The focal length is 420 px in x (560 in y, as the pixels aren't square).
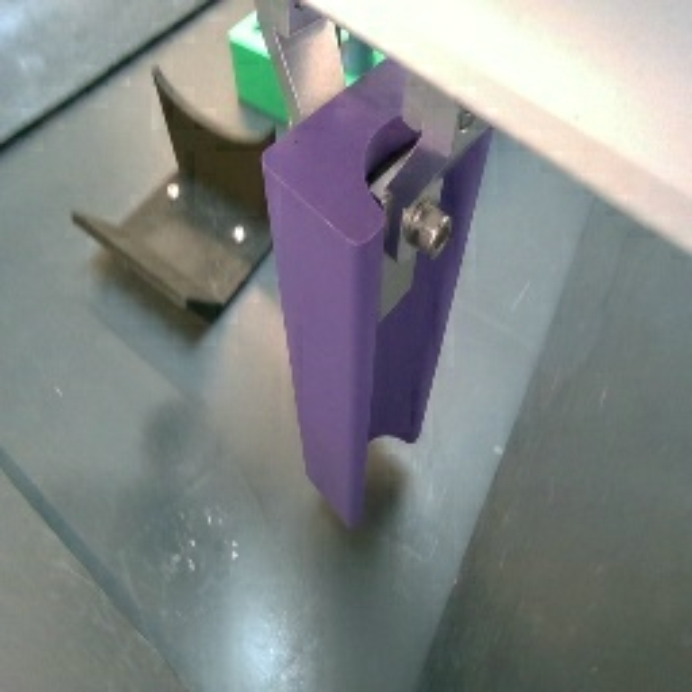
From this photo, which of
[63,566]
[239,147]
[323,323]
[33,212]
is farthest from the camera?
[33,212]

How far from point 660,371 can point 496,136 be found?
25.8 centimetres

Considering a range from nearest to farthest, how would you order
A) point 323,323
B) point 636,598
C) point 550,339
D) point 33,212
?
point 323,323 → point 636,598 → point 550,339 → point 33,212

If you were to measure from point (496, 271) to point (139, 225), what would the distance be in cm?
29.3

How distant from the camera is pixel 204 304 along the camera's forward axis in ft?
0.97

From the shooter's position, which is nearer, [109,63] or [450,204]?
[450,204]

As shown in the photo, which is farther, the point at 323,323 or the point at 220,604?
the point at 220,604

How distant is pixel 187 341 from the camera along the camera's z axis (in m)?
0.31

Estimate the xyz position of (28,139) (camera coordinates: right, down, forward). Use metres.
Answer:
(-0.313, -0.157, 0.422)

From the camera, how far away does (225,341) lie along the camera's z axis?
1.001ft

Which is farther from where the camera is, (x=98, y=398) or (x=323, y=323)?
(x=98, y=398)

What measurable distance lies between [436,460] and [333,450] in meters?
0.10

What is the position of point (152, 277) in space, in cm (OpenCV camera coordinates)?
(-12.6, -3.5, 28.5)

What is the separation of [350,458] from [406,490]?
8.7cm

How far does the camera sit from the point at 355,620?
0.730 ft

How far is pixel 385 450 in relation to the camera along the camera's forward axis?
10.44 inches

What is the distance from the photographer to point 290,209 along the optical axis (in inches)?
4.74

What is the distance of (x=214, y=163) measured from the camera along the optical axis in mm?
347

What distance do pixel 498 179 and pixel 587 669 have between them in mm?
307

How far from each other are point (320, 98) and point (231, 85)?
381mm

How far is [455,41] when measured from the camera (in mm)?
70

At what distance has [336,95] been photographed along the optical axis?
130 millimetres

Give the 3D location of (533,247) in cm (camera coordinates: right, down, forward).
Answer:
(15.9, -6.0, 34.1)
